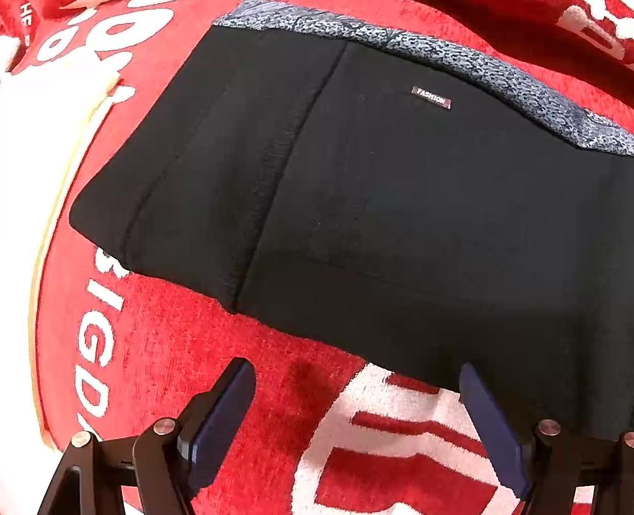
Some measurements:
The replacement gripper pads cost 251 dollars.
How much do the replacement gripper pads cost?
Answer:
251 dollars
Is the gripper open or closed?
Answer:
The gripper is open.
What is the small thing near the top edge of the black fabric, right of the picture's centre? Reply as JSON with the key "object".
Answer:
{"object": "small label reading FASHION"}
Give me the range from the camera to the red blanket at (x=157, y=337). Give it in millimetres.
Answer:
About 158 millimeters
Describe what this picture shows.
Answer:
A black piece of fabric with a patterned grey edge and a small label lies on a red cloth with white lettering, with two dark gripper fingers at the bottom.
